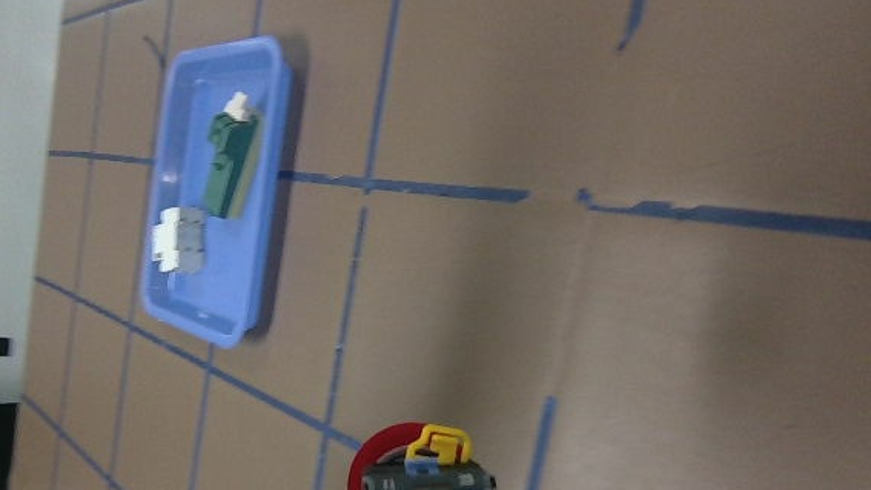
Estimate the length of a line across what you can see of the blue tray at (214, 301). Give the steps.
Actual size ~ 35.4 cm
Edge pixels: (194, 334), (233, 42)
Size in pixels = sqrt((233 - 194)**2 + (334 - 42)**2) = 295 px
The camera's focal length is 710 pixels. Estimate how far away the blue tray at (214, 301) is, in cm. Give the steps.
Depth = focal length * actual size / size in pixels = 710 * 35.4 / 295 = 85.2 cm
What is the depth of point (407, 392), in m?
0.629
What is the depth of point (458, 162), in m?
0.589
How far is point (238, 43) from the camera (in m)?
0.817
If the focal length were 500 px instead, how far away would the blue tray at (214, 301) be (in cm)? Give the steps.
Depth = focal length * actual size / size in pixels = 500 * 35.4 / 295 = 60.0 cm
